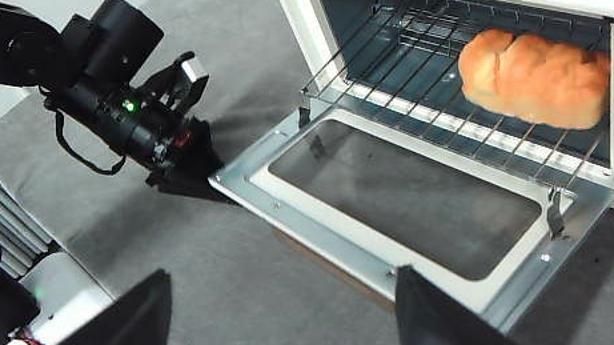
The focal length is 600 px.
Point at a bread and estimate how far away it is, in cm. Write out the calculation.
Position in the image: (528, 77)
Opposite edges: (523, 119), (544, 39)
Span in the image = sqrt((544 - 523)^2 + (119 - 39)^2) = 83 px
Physical span ≈ 5.8 cm
Distance = focal length * physical span / span in the image = 600 * 5.8 / 83 = 41.9 cm
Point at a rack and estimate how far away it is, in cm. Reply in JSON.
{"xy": [392, 71], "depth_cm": 61.7}
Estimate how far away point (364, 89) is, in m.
0.59
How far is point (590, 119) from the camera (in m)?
0.40
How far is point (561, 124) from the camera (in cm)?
41.4
